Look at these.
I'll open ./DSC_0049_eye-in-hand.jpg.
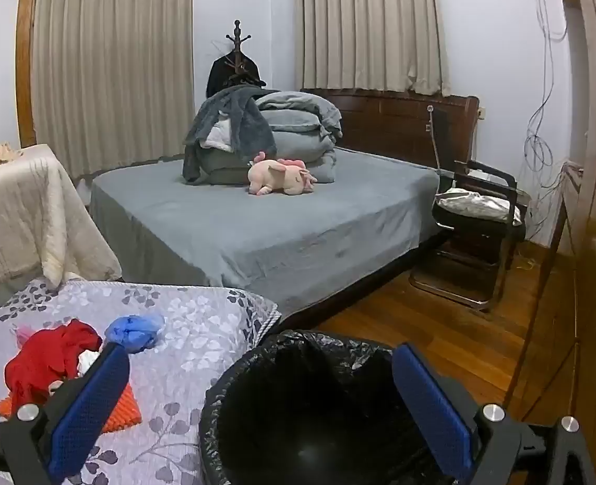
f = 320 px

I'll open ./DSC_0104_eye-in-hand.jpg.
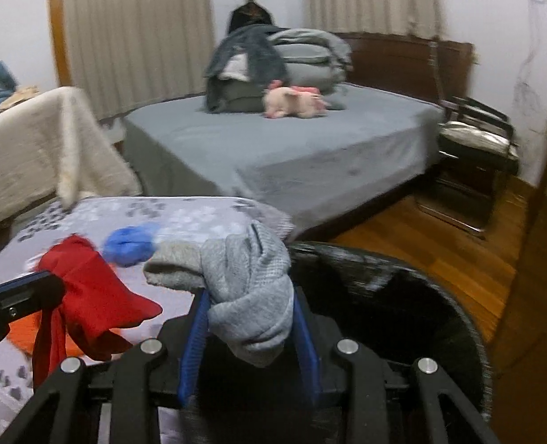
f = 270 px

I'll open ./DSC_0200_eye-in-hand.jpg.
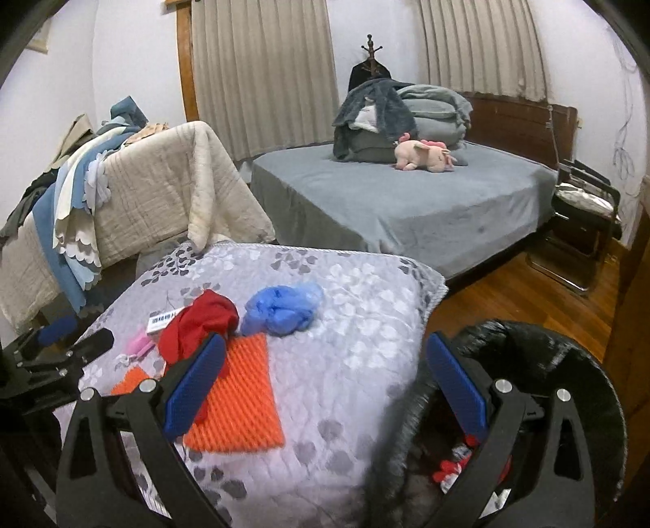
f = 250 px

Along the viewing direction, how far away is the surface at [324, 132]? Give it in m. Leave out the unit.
2.45

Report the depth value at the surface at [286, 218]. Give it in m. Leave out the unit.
1.32

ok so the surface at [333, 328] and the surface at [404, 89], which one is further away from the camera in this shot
surface at [404, 89]

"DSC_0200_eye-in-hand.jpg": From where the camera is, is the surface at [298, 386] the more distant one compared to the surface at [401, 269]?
No.

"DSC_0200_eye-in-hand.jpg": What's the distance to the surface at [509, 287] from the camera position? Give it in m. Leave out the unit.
0.98

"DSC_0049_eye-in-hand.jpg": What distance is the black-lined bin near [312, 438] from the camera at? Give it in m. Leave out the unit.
0.44

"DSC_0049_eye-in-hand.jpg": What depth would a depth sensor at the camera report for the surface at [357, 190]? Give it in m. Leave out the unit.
1.54

